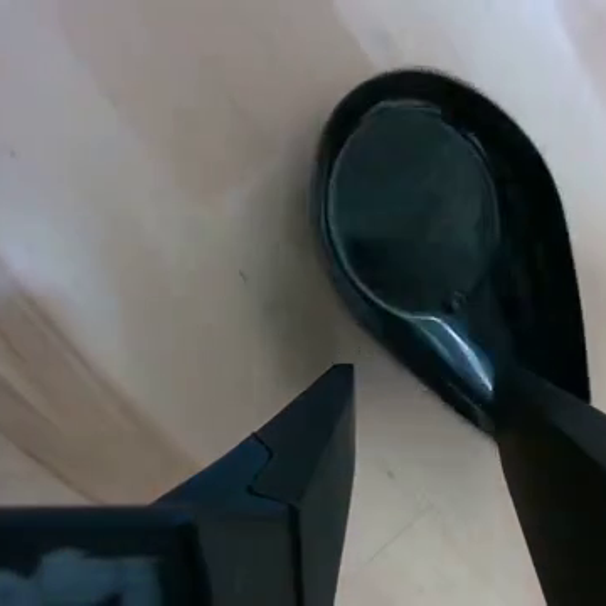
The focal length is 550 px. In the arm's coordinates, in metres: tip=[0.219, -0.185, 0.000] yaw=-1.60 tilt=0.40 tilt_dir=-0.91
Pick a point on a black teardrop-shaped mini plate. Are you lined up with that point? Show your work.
Black teardrop-shaped mini plate: at (428, 219)
Spot straight below the gripper: (430, 388)
Error right in the picture ≈ -0.001 m
Error up in the picture ≈ 0.034 m
Picture right, in the arm's axes = (cos(yaw), sin(yaw)) = (cos(-1.60), sin(-1.60)) = (-0.029, -1.000)
Picture up, in the arm's axes = (-sin(yaw), cos(yaw)) = (1.000, -0.029)
Move = error right * picture right + error up * picture up = -0.001 * (-0.029, -1.000) + 0.034 * (1.000, -0.029) = (0.034, 0.000) m
New position = tip + move = (0.219, -0.185) + (0.034, 0.000) = (0.253, -0.185) m
Length of the move = sqrt(0.034^2 + 0.000^2) = 0.034 m
Lined up (within 0.02 m)? 0.034 >= 0.02, so no
